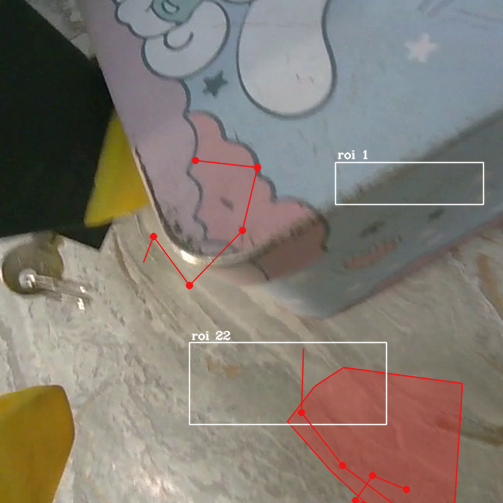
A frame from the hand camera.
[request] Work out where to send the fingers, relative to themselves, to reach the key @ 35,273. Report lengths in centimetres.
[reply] 7.7 centimetres to the left / 0.2 centimetres up / 4.9 centimetres forward.
